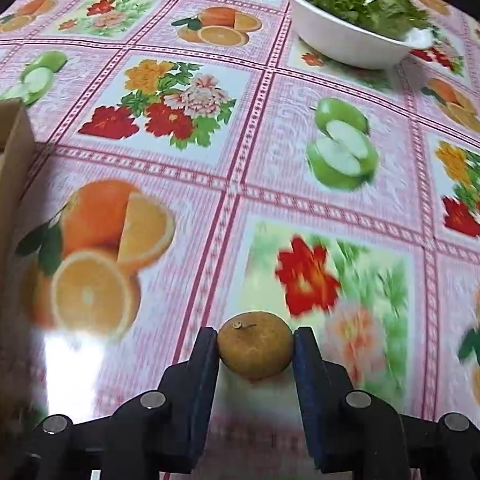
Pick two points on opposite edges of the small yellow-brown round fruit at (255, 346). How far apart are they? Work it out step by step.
Physical span ≈ 2.5 cm
Opposite edges: (255, 311), (255, 381)
Span in pixels = 381 - 311 = 70 px
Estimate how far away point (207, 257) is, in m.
0.16
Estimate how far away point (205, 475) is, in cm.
11.4
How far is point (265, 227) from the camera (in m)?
0.17
